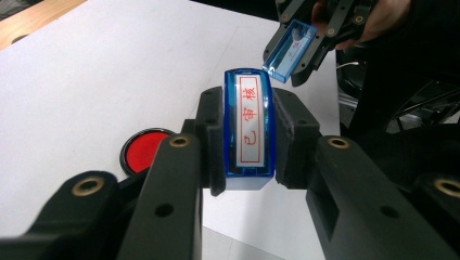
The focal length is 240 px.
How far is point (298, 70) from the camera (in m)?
0.185
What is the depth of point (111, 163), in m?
0.250
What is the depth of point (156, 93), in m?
0.325
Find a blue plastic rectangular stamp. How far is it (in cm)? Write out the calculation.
Location: (281, 62)
Opposite edges: (272, 76), (306, 24)
Apparent size = √((306 − 272)² + (76 − 24)²) = 62 px
Real size ≈ 5.1 cm
Distance from the camera = focal length × real size ÷ apparent size = 240 × 5.1 ÷ 62 = 19.7 cm
